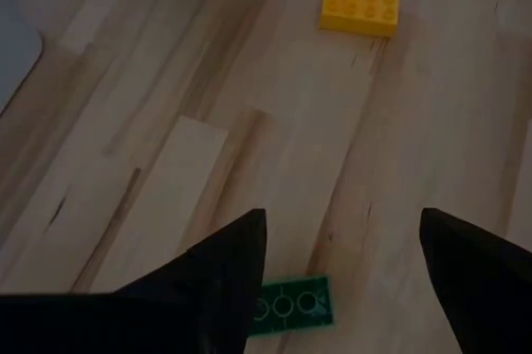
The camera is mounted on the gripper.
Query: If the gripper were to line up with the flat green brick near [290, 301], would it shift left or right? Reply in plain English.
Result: The side of the gripper that the flat green brick near [290, 301] is on is the left.
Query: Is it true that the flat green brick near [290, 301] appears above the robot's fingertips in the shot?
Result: No.
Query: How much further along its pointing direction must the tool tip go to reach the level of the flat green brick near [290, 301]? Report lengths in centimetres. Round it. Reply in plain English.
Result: For the fingertips to be even with the flat green brick near [290, 301], the arm must advance 8 centimetres.
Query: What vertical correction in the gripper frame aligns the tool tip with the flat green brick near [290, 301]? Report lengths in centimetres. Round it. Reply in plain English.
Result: The TCP, moving up or down in the tool frame to center on the flat green brick near [290, 301], needs to go 10 centimetres down.
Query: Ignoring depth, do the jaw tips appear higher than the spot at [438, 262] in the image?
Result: Yes.
